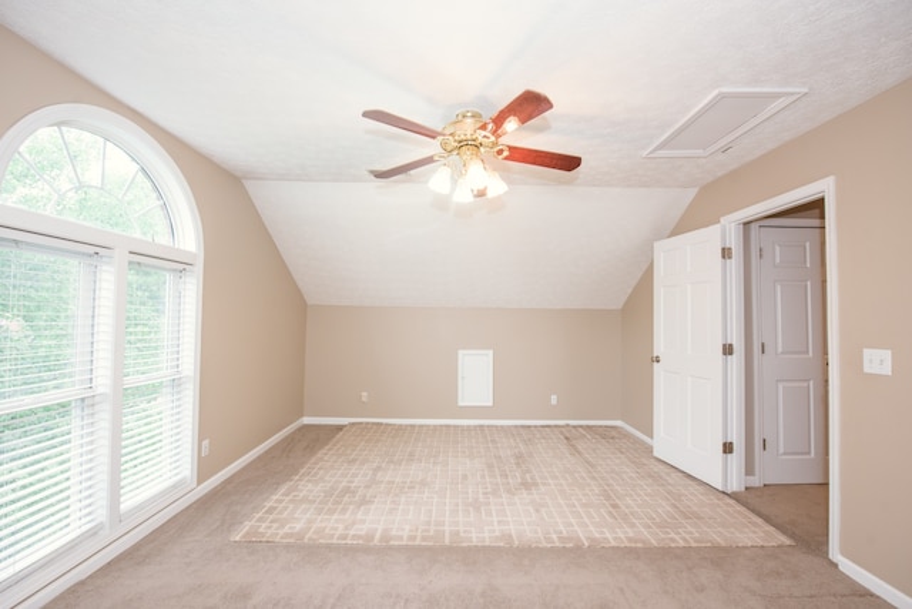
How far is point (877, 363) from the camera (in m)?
2.00
